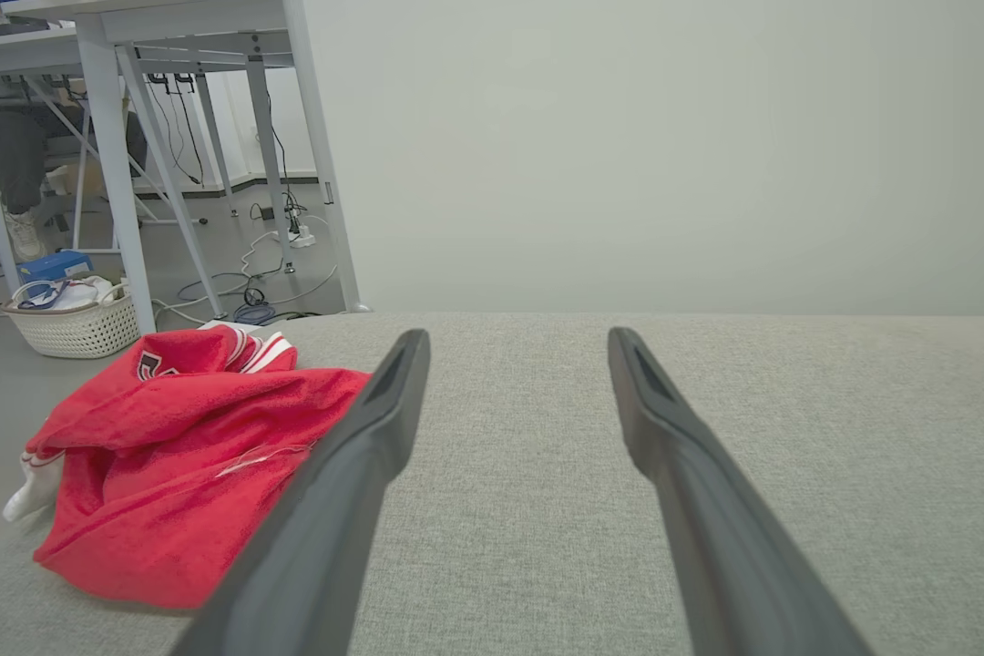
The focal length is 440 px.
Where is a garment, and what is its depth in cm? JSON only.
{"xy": [181, 456], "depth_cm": 23.7}
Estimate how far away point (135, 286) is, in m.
0.963
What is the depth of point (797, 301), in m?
0.699
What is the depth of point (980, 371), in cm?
35.3
